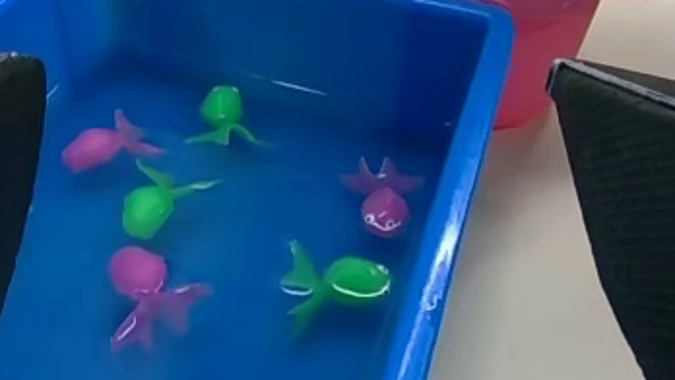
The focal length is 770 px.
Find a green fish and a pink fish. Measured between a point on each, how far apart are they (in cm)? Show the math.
Green fish: at (150, 204), depth ≈ 28.4 cm
Pink fish: at (97, 146), depth ≈ 31.6 cm
Offset across the image ≈ 3.3 cm
Depth offset = 31.6 - 28.4 = 3.2 cm
Straight-line distance = √(offset across the image² + depth offset²) = √(3.3² + 3.2²) = 4.6 cm
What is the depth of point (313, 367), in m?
0.244
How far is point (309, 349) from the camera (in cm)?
24.8
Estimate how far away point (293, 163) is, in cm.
31.7
